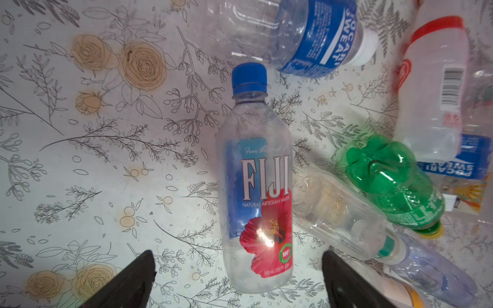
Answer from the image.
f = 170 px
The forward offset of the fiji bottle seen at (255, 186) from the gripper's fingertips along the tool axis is 1.8 inches.
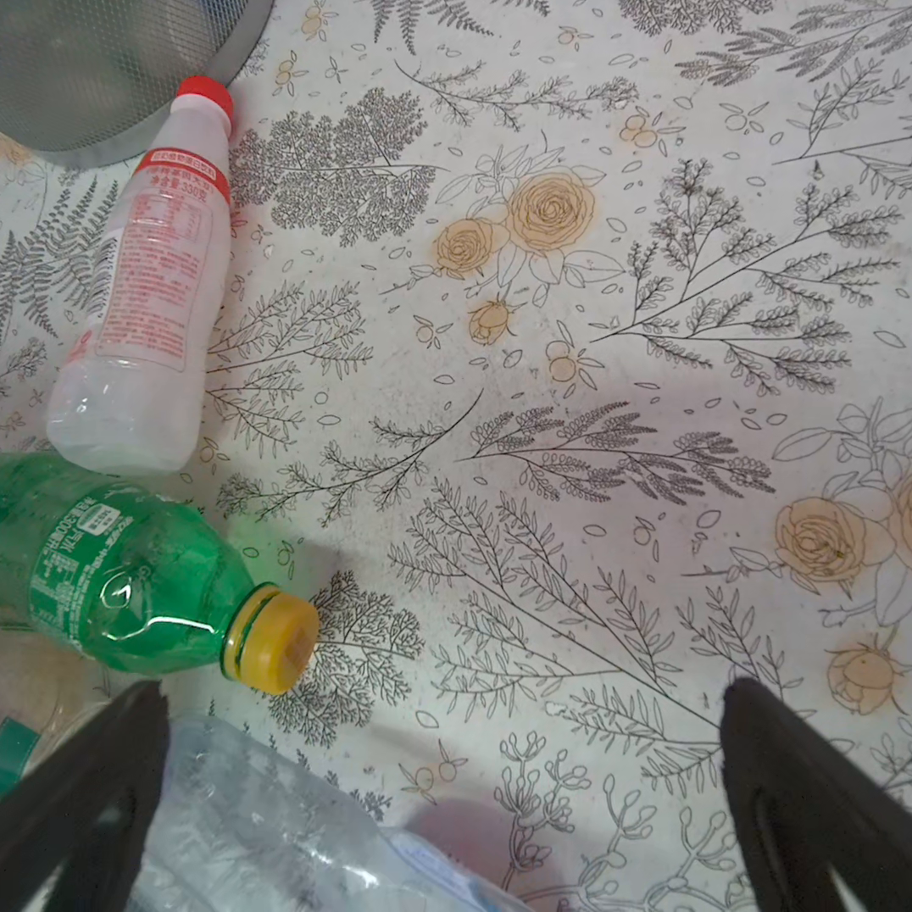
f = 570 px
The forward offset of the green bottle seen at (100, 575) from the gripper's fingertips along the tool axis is 3.5 inches.
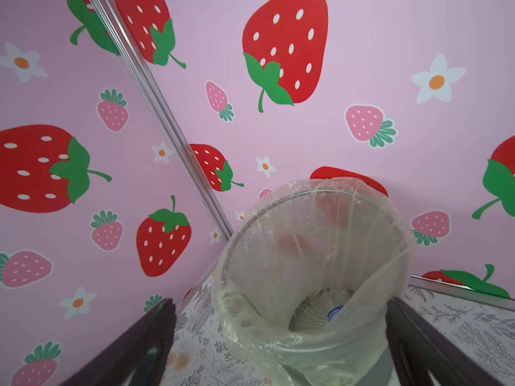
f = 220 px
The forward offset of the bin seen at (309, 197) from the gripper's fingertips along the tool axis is 12.0 inches.
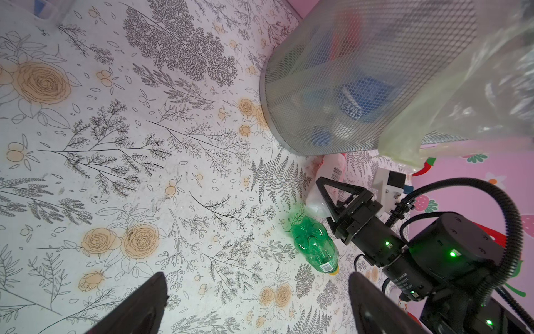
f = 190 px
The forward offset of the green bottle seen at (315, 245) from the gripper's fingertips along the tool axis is 6.6 inches.
